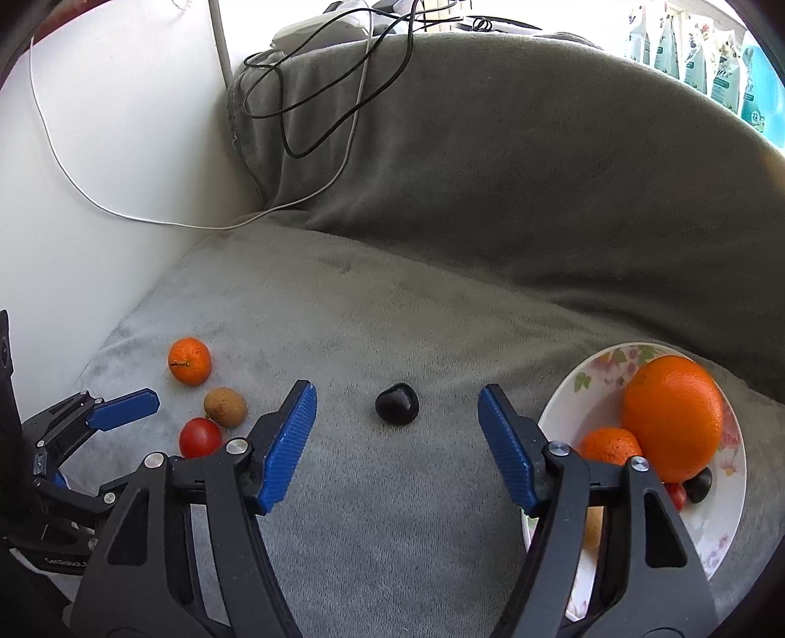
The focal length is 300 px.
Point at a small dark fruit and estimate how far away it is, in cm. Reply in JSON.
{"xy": [396, 404], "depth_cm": 16.4}
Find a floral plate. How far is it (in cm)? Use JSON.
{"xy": [587, 402], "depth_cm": 14.1}
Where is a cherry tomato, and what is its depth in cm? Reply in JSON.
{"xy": [200, 435], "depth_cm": 14.9}
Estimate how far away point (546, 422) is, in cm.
13.0
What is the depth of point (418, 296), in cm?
23.5
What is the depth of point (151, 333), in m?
0.237
